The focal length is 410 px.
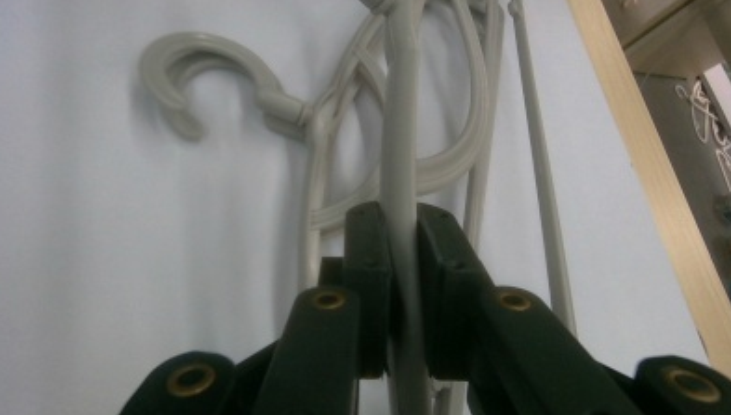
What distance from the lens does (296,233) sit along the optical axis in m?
0.213

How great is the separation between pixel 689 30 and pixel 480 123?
174.6cm

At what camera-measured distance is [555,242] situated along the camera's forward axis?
0.278 meters

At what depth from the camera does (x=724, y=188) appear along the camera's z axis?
1656mm

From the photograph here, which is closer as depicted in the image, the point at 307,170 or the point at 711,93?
the point at 307,170

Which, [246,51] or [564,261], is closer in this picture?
[246,51]

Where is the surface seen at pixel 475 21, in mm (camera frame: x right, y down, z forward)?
(84, -143, 311)

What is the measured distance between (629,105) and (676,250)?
14.8 centimetres

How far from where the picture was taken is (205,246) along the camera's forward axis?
19.3 cm

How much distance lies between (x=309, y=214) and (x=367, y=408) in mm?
99

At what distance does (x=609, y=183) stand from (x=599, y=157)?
2.3cm

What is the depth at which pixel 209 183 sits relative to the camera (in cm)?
20.4

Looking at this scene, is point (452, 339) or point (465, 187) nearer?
point (452, 339)

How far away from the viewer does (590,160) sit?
1.067 feet

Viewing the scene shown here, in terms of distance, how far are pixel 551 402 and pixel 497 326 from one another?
0.62 inches

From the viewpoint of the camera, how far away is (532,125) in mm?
310

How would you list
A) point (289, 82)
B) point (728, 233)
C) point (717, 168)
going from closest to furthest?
point (289, 82) < point (728, 233) < point (717, 168)

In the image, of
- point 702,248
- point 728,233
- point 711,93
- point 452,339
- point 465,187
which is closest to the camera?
point 452,339

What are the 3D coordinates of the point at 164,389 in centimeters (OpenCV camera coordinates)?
(-2.6, 2.4, 5.2)

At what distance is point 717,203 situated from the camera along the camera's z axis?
5.264 ft

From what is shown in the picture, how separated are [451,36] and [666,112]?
1845mm

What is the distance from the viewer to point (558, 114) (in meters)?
0.330

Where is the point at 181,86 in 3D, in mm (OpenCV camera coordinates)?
(-98, -64, 212)
